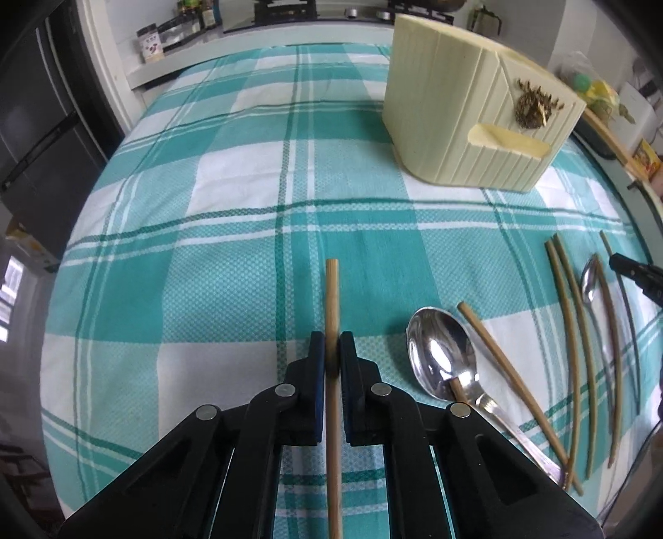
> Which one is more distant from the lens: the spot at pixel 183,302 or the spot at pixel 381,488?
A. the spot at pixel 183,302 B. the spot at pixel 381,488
A
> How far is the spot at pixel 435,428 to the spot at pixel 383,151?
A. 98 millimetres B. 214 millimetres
B
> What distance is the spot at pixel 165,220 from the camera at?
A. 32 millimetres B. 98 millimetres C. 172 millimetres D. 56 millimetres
C
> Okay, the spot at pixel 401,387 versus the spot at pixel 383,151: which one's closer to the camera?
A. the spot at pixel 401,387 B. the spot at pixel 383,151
A
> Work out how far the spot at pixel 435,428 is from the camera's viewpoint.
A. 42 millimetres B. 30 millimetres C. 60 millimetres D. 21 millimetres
C
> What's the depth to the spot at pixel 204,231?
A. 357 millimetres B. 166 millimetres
B
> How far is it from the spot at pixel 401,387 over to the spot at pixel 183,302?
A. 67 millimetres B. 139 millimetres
B
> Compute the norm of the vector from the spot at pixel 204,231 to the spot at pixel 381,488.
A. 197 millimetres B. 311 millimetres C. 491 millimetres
A
